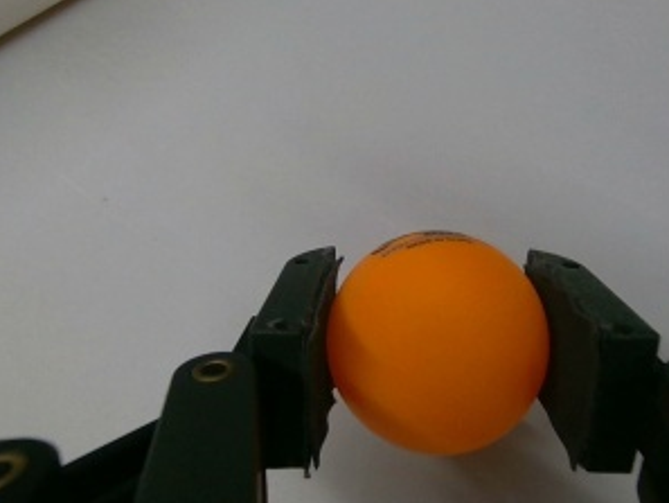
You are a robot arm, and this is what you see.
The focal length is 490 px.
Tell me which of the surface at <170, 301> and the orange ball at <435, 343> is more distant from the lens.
The surface at <170, 301>
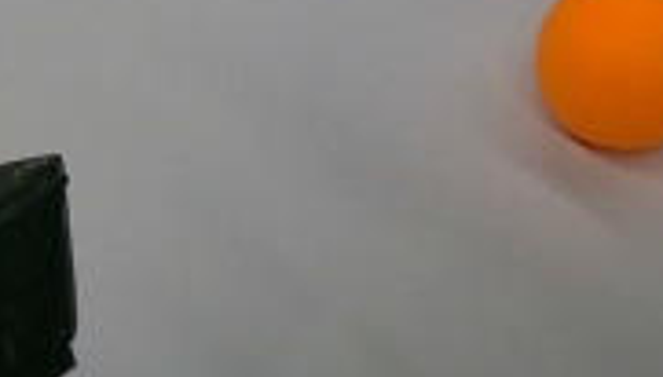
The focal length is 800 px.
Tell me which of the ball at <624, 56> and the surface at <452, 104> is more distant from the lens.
The surface at <452, 104>
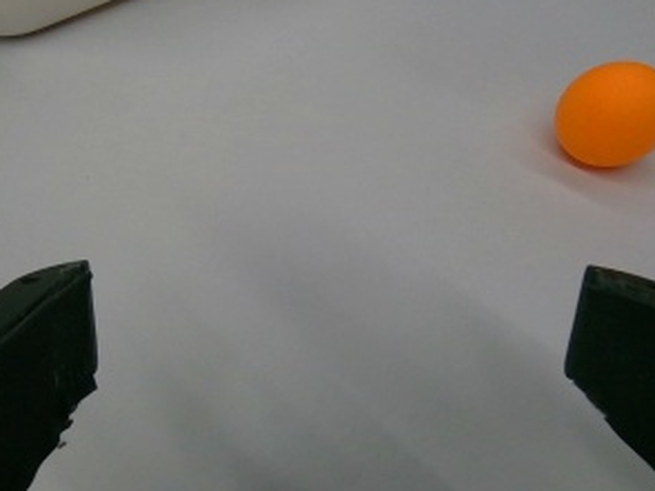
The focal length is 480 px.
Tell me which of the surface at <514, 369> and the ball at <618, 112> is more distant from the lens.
The ball at <618, 112>
